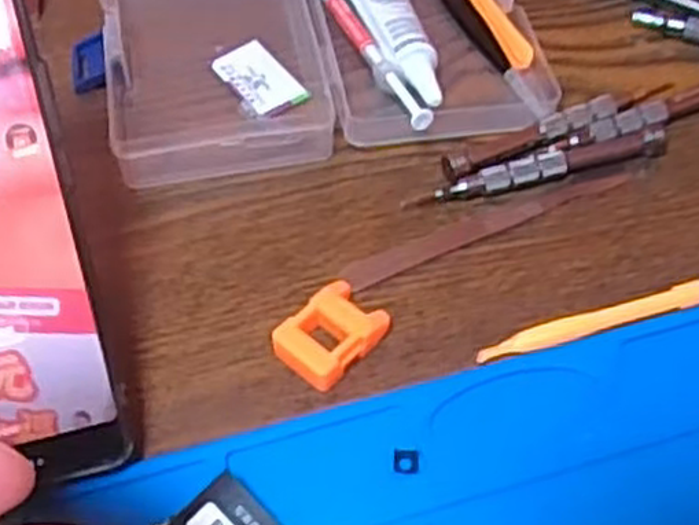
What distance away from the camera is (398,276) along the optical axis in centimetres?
35.6

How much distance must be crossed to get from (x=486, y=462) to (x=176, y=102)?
7.70 inches

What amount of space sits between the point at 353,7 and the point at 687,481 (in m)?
0.231

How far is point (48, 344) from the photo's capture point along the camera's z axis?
0.300m

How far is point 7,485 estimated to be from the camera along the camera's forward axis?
16.7 centimetres

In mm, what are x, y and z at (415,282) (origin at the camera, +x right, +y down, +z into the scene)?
(23, 7, 354)

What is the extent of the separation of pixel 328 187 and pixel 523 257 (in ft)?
0.261

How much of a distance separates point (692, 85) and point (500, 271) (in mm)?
121

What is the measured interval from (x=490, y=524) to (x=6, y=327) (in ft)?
0.518

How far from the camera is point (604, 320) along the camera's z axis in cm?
33.7

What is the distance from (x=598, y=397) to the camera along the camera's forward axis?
1.052 feet

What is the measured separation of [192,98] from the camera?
16.03 inches

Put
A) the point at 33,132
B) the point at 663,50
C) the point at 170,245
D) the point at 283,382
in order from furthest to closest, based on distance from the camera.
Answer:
the point at 663,50
the point at 170,245
the point at 283,382
the point at 33,132

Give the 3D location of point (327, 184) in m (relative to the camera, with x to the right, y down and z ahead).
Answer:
(-0.009, -0.030, 0.384)

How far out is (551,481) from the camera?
0.999ft

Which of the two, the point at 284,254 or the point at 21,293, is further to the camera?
the point at 284,254

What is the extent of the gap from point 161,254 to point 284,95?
90 millimetres

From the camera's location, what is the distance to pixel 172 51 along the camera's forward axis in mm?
427

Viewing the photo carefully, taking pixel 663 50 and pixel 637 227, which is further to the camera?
pixel 663 50

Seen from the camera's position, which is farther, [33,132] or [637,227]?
[637,227]

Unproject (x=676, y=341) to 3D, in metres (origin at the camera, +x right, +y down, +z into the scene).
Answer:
(0.109, 0.026, 0.333)

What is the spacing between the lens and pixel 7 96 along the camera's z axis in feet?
0.964

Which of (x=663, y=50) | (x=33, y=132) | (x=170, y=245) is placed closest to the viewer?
(x=33, y=132)
